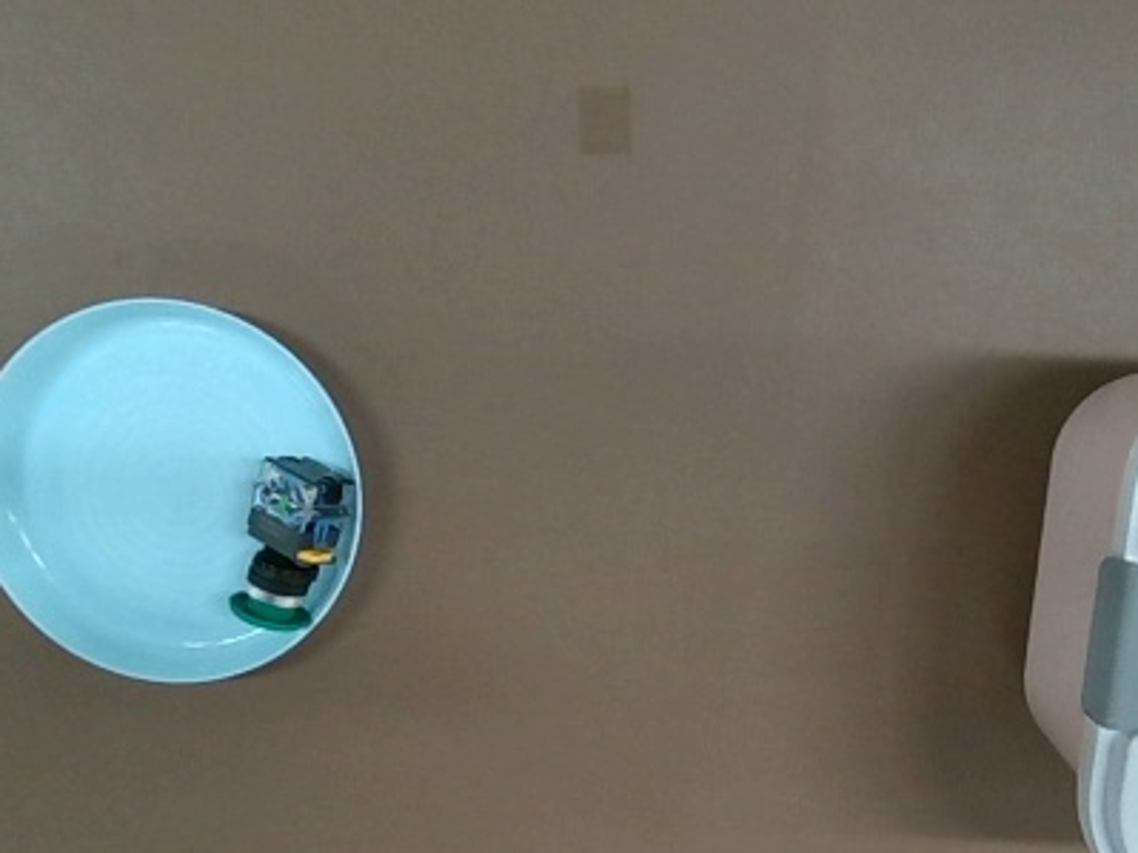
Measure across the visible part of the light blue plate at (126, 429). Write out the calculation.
Real size ≈ 18.4 cm
Edge pixels: (34, 621), (296, 359)
Size in pixels = √((296 - 34)² + (621 - 359)²) = 371 px
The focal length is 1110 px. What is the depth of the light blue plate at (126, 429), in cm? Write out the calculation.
Depth = focal length × real size / size in pixels = 1110 × 18.4 / 371 = 55.1 cm
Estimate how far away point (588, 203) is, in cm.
51.4
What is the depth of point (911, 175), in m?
0.516
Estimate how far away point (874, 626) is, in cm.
56.4
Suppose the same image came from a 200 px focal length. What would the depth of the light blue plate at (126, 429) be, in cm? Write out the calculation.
Depth = focal length × real size / size in pixels = 200 × 18.4 / 371 = 9.9 cm
